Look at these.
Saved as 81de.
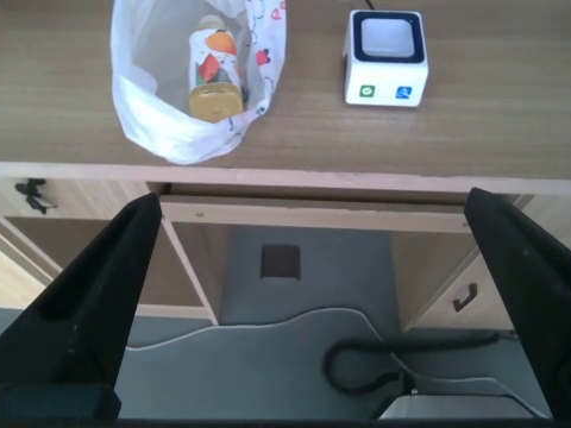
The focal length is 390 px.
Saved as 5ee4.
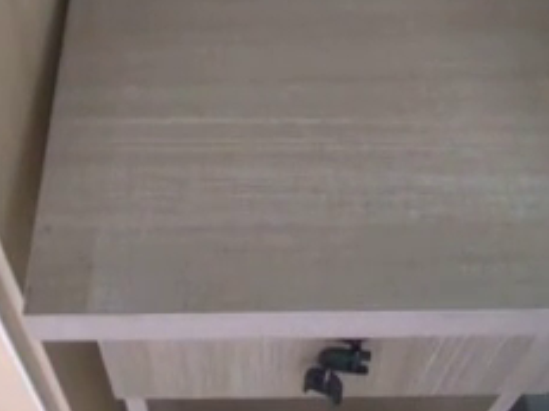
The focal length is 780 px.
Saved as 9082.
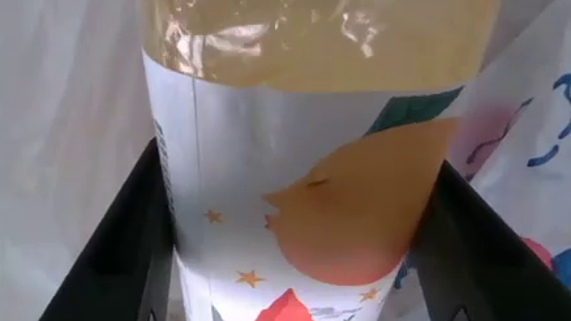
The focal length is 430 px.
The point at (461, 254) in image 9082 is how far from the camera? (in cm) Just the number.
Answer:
8.3
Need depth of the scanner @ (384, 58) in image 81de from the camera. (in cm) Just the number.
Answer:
48.2
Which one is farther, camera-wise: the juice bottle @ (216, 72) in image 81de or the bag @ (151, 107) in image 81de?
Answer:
juice bottle
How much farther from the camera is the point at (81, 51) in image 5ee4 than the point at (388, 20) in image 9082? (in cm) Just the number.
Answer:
43.8
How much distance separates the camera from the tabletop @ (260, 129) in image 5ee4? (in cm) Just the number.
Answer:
47.2
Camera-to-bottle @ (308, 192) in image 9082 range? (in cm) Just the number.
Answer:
7.6
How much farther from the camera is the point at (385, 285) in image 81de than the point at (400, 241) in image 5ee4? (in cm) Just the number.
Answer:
71.8
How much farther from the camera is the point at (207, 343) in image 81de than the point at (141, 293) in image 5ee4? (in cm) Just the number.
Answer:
64.7
